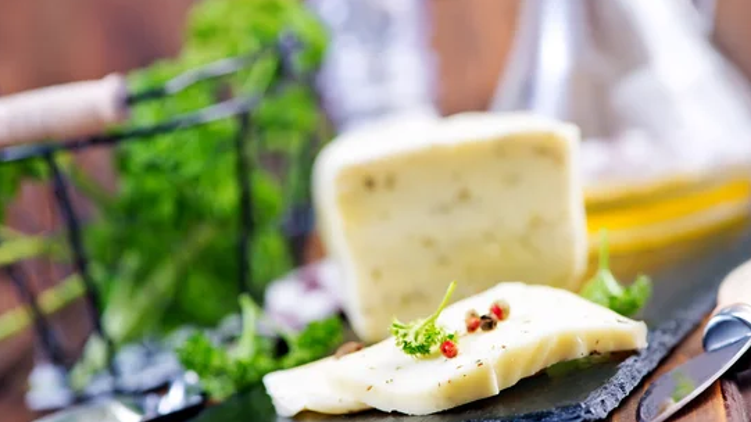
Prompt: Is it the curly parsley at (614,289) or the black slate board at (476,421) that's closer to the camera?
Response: The black slate board.

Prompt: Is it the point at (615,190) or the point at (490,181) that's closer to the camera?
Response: The point at (490,181).

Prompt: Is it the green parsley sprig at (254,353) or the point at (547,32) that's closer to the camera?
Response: The green parsley sprig at (254,353).

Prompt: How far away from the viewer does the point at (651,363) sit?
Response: Around 0.436 m.

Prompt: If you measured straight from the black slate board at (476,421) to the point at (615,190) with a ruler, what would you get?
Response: Around 0.224 m.

